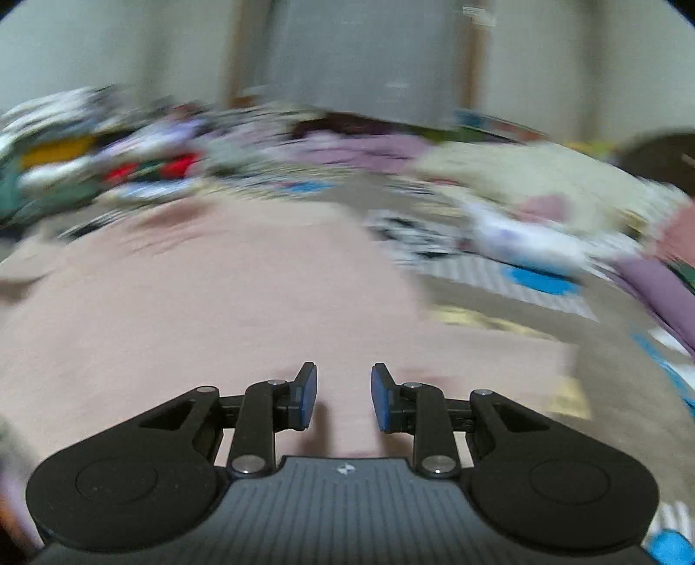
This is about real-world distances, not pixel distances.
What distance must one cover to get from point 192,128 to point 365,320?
59.2 centimetres

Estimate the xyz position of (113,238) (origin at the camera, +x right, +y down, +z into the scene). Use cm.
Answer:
(-30.8, -7.3, 34.9)

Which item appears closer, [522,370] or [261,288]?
[522,370]

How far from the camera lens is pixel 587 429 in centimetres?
17.3

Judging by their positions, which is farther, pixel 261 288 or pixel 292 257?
pixel 292 257

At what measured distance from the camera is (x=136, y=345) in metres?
0.203

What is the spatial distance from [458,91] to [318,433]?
5.985ft

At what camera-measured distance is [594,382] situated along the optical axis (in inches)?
8.67

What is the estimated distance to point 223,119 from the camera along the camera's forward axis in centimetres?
179.3

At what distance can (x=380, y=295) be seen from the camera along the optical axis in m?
0.289

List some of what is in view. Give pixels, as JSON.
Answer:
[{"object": "cartoon-print rug", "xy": [617, 391]}]

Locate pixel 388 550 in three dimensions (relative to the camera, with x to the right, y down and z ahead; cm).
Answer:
(0.7, 3.7, 3.6)

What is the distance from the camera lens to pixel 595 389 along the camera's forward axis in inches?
8.33

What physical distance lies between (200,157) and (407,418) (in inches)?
26.89

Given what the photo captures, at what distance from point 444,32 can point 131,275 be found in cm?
177.9

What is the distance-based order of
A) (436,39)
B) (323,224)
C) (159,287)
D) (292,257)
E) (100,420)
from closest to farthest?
(100,420), (159,287), (292,257), (323,224), (436,39)

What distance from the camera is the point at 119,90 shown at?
1.437 meters

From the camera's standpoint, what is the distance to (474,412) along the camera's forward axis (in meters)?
0.082
